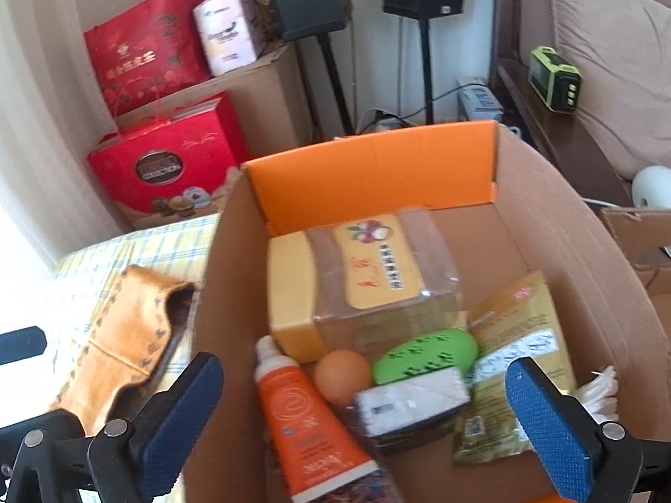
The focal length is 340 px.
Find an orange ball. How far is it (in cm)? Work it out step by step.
Pixel: (343, 375)
Endpoints: (321, 395), (363, 357)
Span in pixels = sqrt((363 - 321)**2 + (395 - 357)**2) = 57 px
Actual span ~ 3.7 cm
Distance = focal length * actual span / span in pixels = 340 * 3.7 / 57 = 22.1 cm
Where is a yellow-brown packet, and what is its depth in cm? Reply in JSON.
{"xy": [521, 365], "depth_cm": 9.7}
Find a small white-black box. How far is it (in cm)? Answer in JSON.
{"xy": [412, 405], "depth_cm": 15.1}
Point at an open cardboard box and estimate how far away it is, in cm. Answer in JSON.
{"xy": [585, 277], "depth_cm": 20.5}
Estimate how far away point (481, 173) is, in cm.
31.3
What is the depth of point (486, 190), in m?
0.326
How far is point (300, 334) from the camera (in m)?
0.210
